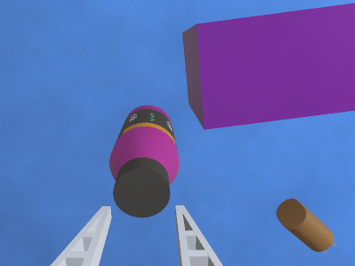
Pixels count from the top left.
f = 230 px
Which direction and how far sideways to align the fingertips with the block at (285, 64) in centimetres?
8.4 centimeters right or so.
In its own camera frame, must the tool tip rise or drop to point straight at the block at (285, 64)?
Up from the camera's view.
Please report the distance between the fingertips and the plug at (304, 225). Report lengths in centimetres.
I estimate 17.8 centimeters.
The block at (285, 64): how far in front of the fingers, along the direction the hand points in centimetres?
Looks like 2.8 centimeters.
